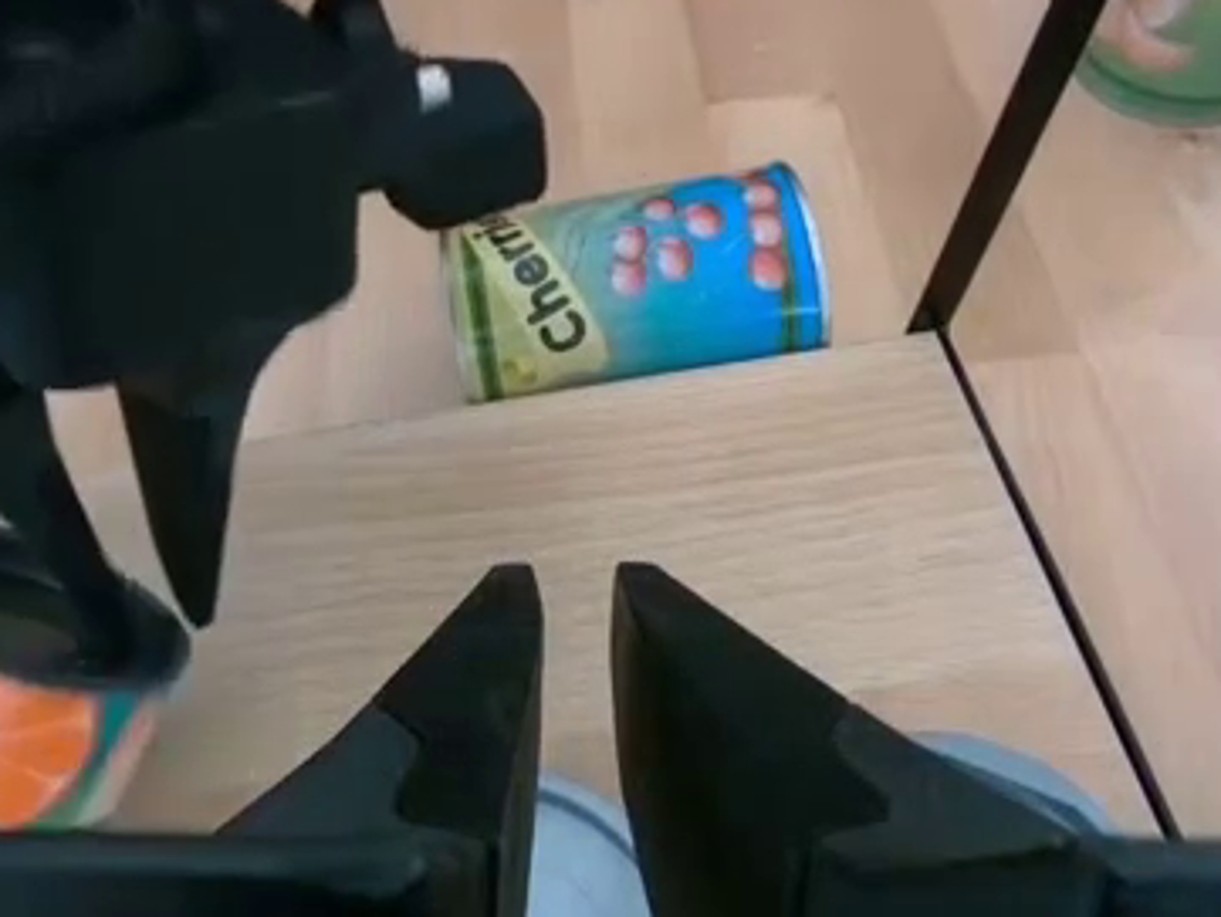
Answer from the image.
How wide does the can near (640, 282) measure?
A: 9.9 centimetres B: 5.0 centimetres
B
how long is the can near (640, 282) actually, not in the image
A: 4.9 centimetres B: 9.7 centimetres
B
